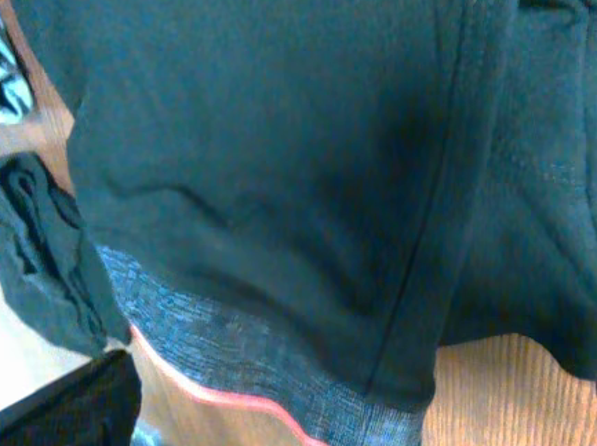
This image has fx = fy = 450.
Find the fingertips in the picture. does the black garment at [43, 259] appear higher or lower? In the picture, the black garment at [43, 259] appears higher than the fingertips.
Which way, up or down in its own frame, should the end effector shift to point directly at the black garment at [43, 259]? It's down in the gripper's frame.
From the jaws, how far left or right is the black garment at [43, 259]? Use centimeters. Should be 20.2cm to the left.
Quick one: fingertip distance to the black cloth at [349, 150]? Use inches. My estimate: 2.4in.
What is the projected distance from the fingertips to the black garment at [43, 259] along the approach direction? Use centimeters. Something like 17.7cm.
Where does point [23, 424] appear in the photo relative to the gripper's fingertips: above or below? In the photo, point [23, 424] is below the gripper's fingertips.
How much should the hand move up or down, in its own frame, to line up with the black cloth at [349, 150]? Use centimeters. Move the gripper 3.3cm up.
